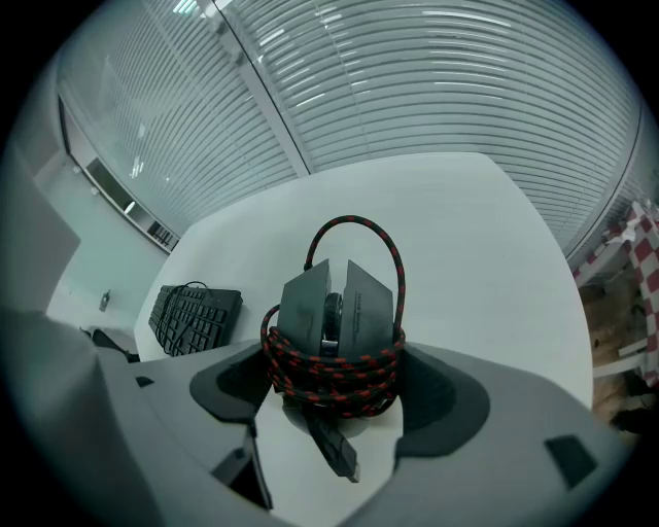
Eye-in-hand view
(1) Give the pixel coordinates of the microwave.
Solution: not in view
(2) Find a mouse and give the pixel.
Solution: <335, 304>
